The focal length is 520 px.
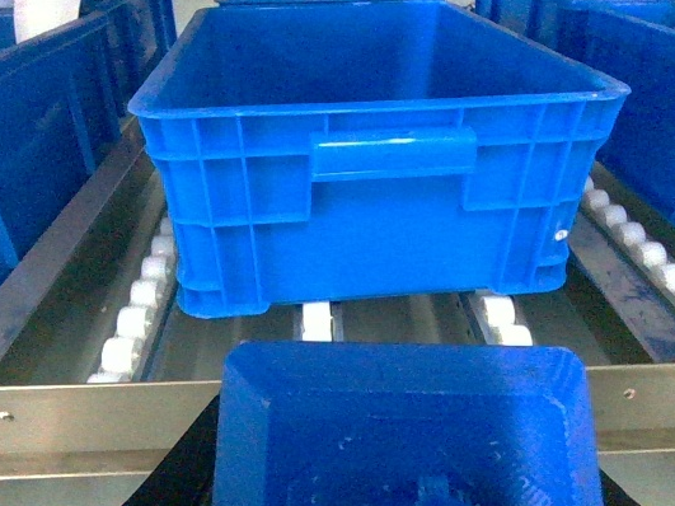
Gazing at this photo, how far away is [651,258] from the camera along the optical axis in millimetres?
477

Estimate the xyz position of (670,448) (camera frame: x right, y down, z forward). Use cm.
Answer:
(25.1, 14.8, 38.3)

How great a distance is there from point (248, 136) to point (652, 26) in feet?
1.50

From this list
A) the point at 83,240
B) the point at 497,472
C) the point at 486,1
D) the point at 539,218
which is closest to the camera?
the point at 497,472

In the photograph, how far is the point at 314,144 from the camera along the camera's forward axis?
0.30 meters

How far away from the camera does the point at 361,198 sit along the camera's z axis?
0.34 metres

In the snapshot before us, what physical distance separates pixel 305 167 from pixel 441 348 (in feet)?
0.86

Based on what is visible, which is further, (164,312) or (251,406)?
(164,312)

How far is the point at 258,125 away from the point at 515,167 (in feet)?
0.55

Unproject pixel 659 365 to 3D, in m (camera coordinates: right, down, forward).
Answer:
(0.206, 0.072, 0.327)

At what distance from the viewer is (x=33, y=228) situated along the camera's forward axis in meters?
0.46

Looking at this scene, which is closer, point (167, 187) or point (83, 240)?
point (167, 187)

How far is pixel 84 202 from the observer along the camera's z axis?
0.52 m

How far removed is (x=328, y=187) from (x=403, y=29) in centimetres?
44.0

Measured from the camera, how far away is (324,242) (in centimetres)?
36.0

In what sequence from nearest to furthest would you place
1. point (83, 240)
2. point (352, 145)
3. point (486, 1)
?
point (352, 145) < point (83, 240) < point (486, 1)

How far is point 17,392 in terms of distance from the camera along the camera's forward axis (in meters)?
0.31

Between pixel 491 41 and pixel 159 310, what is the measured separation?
0.41 meters

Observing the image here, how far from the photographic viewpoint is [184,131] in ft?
0.99

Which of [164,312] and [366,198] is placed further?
[164,312]

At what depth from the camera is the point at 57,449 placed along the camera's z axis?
0.34 m

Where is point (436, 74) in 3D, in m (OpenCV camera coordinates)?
(0.131, -0.236, 0.683)

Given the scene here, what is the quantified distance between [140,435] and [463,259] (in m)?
0.26
